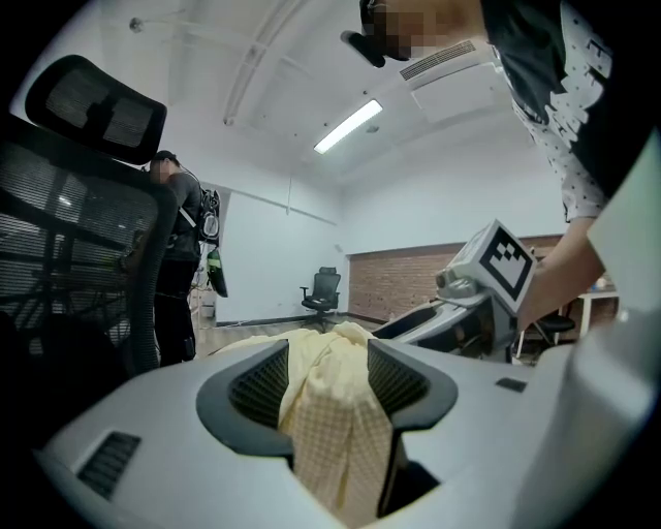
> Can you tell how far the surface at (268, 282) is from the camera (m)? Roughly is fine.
Roughly 2.64 m.
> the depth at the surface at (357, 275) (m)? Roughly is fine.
Roughly 3.52 m.
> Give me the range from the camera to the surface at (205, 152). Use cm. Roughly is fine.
Roughly 185 cm.
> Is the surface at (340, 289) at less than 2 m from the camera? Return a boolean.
False
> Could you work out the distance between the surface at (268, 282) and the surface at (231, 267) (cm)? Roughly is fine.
Roughly 67 cm.
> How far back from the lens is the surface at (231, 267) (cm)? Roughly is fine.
Roughly 228 cm.
